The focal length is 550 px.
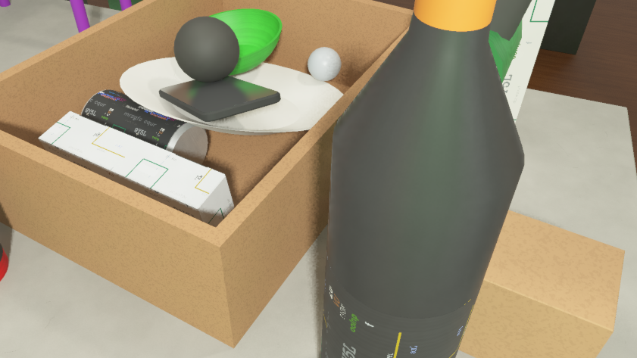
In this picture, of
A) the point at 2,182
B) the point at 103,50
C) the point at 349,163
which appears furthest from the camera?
the point at 103,50

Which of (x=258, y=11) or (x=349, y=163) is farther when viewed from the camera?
(x=258, y=11)

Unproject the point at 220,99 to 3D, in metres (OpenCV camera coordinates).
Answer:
(-0.087, -0.071, 0.484)

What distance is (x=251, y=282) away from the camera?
16.35 inches

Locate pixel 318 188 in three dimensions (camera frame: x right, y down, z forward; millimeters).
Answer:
(0, 8, 476)

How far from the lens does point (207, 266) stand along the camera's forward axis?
0.373 meters

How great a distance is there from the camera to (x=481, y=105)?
0.705 feet

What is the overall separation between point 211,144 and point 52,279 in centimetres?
22.0

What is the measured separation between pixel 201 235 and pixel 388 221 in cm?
16.4

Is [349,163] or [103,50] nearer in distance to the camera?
[349,163]

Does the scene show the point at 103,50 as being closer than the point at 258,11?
Yes

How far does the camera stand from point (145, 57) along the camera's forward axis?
64.3 cm

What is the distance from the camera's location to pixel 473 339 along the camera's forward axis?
41.7 cm

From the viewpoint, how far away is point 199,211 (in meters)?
0.424

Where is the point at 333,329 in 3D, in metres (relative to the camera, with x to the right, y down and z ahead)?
(0.009, 0.088, 0.319)

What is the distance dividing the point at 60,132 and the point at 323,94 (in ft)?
0.926

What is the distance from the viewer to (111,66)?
60.1cm

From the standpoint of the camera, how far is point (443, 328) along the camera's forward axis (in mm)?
284

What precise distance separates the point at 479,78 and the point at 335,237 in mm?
107

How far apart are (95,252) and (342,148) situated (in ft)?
0.980

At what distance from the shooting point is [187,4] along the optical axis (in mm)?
676

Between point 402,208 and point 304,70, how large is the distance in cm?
53.9

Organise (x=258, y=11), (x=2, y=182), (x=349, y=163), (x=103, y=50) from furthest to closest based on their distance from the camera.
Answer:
(x=258, y=11), (x=103, y=50), (x=2, y=182), (x=349, y=163)
